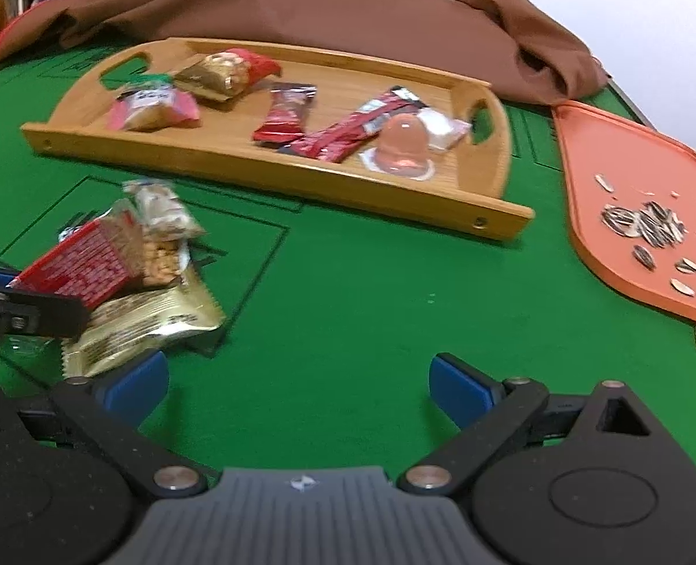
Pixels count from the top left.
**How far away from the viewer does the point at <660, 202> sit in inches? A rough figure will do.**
approx. 13 inches

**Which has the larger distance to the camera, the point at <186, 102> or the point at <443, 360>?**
the point at <186, 102>

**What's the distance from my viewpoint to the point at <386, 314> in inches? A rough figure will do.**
approx. 8 inches

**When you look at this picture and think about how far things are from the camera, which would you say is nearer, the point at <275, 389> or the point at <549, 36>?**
the point at <275, 389>

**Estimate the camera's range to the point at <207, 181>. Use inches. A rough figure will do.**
approx. 11 inches

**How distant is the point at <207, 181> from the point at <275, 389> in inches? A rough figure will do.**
approx. 6 inches

